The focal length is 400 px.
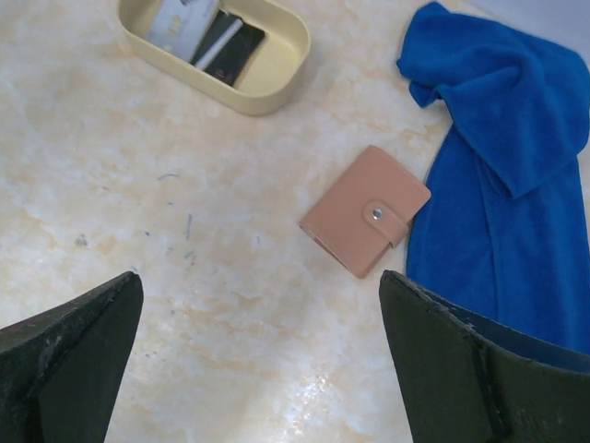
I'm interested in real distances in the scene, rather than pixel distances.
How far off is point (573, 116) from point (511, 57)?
0.076 metres

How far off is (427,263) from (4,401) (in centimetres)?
34.6

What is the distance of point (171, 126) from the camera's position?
0.391m

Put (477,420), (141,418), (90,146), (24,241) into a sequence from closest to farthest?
(477,420)
(141,418)
(24,241)
(90,146)

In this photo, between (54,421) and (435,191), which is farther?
(435,191)

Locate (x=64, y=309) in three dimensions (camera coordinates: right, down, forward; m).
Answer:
(-0.060, 0.023, 0.099)

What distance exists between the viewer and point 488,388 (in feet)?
0.261

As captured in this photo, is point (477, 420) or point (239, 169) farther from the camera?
point (239, 169)

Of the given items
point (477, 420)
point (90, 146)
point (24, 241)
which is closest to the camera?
point (477, 420)

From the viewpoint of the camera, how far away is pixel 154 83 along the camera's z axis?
0.401 meters

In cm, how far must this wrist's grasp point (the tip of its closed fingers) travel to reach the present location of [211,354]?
22.6

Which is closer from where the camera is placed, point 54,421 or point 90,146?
point 54,421

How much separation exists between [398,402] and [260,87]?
324 millimetres

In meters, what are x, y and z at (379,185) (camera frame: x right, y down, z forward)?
(0.076, -0.033, 0.369)

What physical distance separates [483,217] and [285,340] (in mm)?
219

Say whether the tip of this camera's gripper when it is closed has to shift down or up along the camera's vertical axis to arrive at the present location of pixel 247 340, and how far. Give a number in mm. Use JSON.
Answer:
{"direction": "down", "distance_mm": 83}

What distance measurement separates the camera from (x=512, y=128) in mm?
364

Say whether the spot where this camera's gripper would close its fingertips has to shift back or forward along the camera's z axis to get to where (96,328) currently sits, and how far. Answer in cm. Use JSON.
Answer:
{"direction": "back", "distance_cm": 4.4}

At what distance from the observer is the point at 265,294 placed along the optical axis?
0.359 m

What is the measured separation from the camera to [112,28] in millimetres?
413

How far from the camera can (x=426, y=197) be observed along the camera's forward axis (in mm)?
367

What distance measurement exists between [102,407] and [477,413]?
0.096m

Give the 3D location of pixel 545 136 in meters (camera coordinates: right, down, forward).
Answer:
(0.219, -0.075, 0.360)

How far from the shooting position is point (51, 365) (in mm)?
82

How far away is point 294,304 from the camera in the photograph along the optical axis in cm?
35.9

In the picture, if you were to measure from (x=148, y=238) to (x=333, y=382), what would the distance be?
0.210 m

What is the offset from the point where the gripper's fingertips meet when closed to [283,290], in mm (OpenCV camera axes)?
(2, 41, 213)
